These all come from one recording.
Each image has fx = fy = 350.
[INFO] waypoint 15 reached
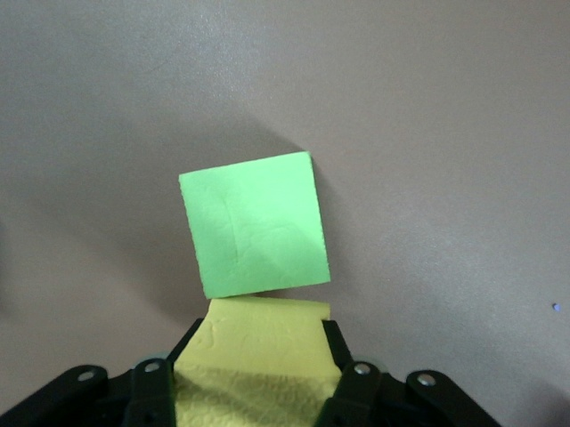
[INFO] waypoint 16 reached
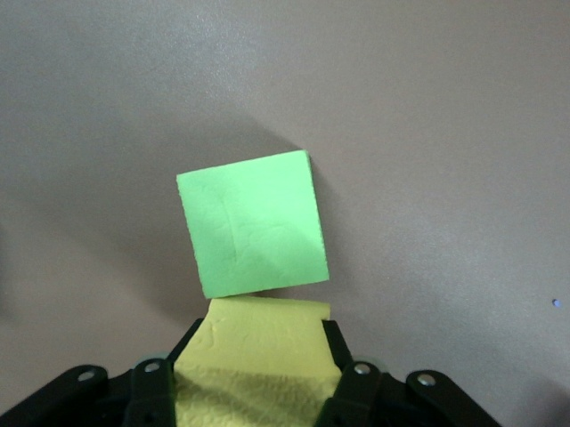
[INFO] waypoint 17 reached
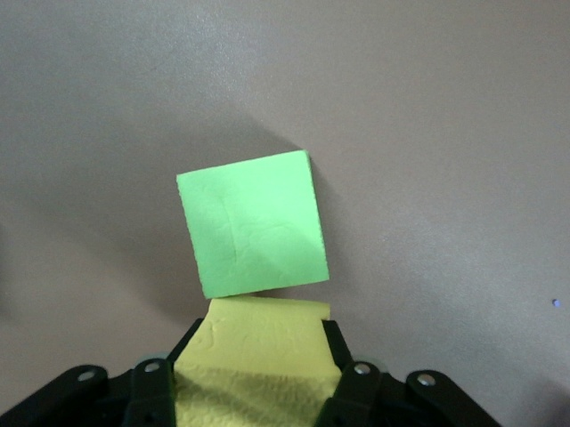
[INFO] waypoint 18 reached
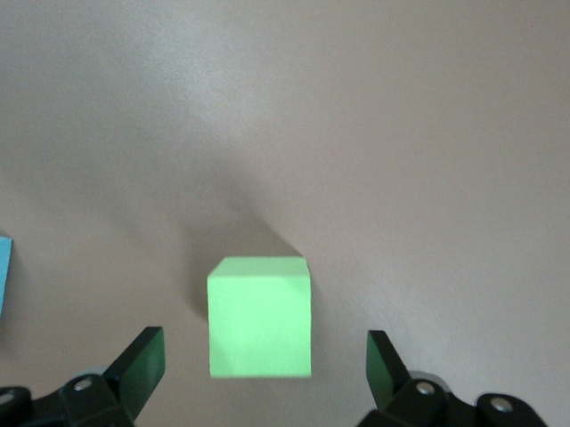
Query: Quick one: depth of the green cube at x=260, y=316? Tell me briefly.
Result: 7.9 inches.
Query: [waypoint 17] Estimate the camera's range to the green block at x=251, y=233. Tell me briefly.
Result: Roughly 6.1 inches from the viewpoint.
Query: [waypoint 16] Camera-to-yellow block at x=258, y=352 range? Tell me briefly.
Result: Approximately 4.9 inches.
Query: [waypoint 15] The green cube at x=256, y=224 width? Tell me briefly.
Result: My estimate is 2.3 inches.
